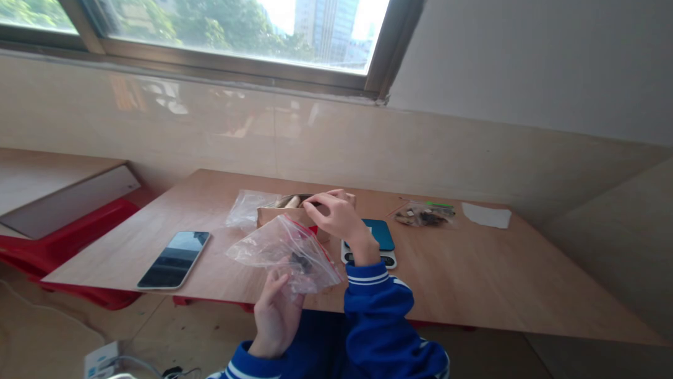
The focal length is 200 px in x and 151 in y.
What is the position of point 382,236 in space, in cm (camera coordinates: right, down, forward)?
(12.3, 16.9, 53.3)

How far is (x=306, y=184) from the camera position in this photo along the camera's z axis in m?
0.750

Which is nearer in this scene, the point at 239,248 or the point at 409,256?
the point at 239,248

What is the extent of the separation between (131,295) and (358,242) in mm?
1093

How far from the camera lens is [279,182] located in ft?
2.436

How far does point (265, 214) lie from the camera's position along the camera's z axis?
32.0 centimetres

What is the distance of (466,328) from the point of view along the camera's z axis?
0.845m

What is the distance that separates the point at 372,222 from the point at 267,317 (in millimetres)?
385

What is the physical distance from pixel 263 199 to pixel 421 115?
0.550 metres

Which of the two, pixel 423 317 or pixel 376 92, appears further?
pixel 376 92

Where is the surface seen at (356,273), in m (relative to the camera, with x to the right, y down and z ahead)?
(0.028, 0.159, 0.277)

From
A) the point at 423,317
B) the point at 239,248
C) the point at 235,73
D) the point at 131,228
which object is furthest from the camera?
the point at 235,73

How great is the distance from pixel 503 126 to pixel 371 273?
2.255 feet

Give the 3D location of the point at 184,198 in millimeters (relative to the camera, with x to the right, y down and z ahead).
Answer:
(-469, 38, 583)

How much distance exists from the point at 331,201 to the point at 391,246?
0.303m

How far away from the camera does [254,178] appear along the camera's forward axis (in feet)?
2.440

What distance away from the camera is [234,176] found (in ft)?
2.395

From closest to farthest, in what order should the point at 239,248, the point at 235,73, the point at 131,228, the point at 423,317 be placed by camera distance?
the point at 239,248 < the point at 423,317 < the point at 131,228 < the point at 235,73

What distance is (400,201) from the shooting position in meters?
0.726

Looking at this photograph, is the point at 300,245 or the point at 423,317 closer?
the point at 300,245

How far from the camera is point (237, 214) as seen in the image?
1.593 feet

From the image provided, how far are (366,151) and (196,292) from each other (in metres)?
0.657

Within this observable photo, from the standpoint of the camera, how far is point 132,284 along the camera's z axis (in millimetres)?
335
